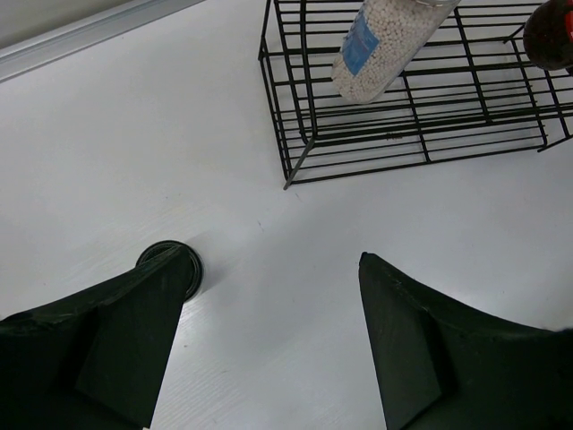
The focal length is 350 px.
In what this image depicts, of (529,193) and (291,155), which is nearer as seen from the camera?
(291,155)

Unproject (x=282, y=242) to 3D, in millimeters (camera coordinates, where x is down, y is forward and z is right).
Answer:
(31, 461, -5)

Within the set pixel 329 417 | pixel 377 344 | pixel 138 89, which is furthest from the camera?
pixel 138 89

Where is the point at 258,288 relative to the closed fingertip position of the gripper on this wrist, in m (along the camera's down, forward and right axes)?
(0.071, 0.295, -0.030)

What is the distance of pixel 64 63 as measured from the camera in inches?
17.85

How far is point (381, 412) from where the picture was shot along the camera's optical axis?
44.4 centimetres

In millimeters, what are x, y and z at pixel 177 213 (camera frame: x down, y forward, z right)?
(-6, 444, -137)

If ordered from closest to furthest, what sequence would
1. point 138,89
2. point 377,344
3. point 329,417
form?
point 377,344 → point 329,417 → point 138,89

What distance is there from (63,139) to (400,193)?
45.2 cm

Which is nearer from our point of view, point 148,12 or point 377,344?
point 377,344

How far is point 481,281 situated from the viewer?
0.500 metres

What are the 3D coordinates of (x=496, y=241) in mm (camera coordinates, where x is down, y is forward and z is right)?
(34, 516, 311)

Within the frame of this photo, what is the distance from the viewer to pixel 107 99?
0.455 meters

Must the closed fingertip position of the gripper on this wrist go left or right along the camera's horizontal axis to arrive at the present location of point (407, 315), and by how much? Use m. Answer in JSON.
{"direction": "right", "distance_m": 0.038}

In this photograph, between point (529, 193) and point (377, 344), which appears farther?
point (529, 193)

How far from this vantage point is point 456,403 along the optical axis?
6.9 centimetres

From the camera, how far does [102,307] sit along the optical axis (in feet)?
0.268

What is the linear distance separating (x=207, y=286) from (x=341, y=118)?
297 mm

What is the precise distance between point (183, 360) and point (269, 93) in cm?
36.5

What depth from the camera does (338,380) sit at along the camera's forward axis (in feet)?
1.449

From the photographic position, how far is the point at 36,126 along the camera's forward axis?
17.06 inches

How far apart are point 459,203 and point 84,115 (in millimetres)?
531

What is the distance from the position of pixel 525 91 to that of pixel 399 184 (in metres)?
0.290

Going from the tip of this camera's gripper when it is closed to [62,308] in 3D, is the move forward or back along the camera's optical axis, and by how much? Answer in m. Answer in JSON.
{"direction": "back", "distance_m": 0.069}

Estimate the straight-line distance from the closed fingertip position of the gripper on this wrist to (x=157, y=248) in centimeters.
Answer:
21.2

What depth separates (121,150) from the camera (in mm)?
446

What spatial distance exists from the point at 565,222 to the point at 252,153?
495 millimetres
